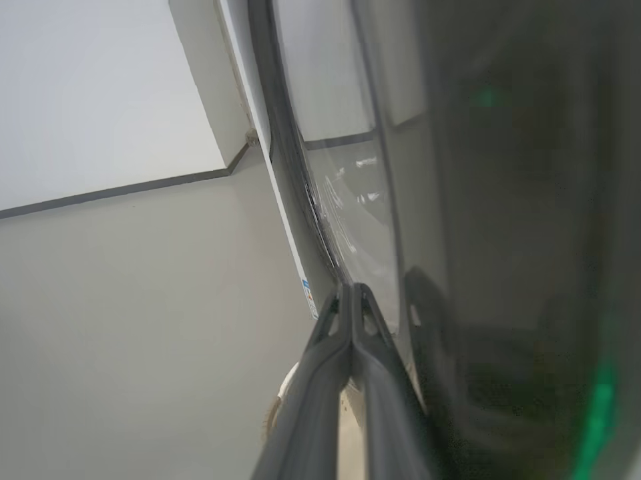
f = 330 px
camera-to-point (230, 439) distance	557 mm.
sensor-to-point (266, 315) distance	819 mm.
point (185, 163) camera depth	1661 mm.
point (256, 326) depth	796 mm.
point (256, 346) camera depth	739 mm.
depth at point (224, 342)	755 mm.
